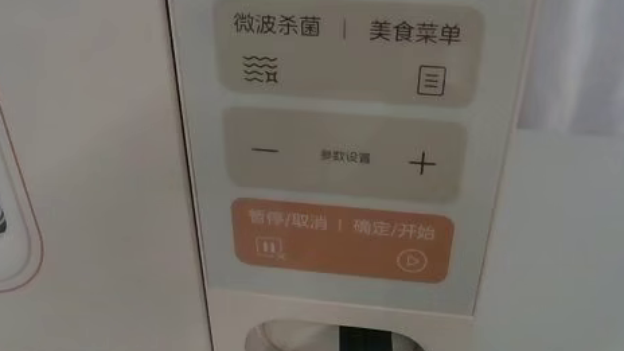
Question: Need depth of the large cream pill-shaped button from the camera. Use mm. Just the number.
Answer: 171

Question: From end to end, how long is the orange rectangular key, in mm? Just the number.
Answer: 59

Question: The orange rectangular key @ (340,238) is how far from the large cream pill-shaped button @ (292,344), in mm? Just the number.
Answer: 51

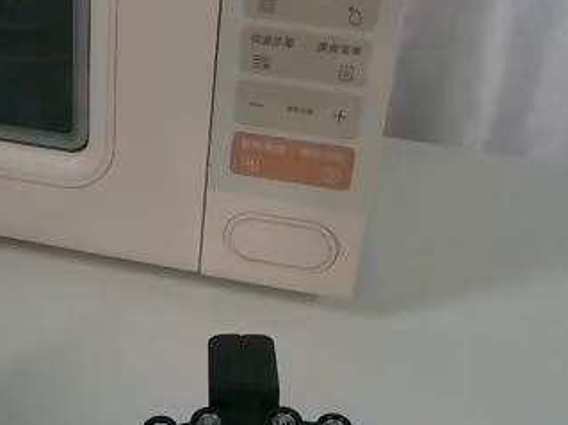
Question: Need depth of the button from the camera. Use mm. Just the number.
Answer: 358

Question: From end to end, how long is the button, in mm? Just the number.
Answer: 58

